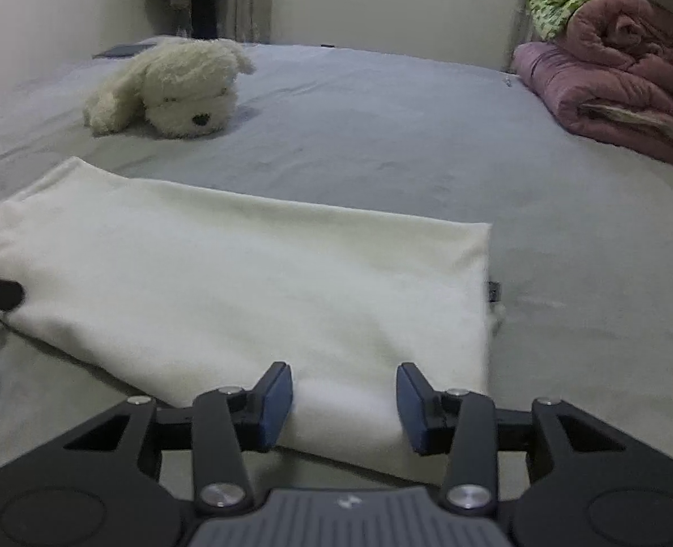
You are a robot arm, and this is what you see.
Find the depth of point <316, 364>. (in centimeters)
16 centimeters.
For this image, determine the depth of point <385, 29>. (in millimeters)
2016 millimeters.
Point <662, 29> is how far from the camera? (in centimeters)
50 centimeters.
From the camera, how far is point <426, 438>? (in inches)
4 inches.
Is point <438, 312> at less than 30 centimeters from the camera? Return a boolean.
True
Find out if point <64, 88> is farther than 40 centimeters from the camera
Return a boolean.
True
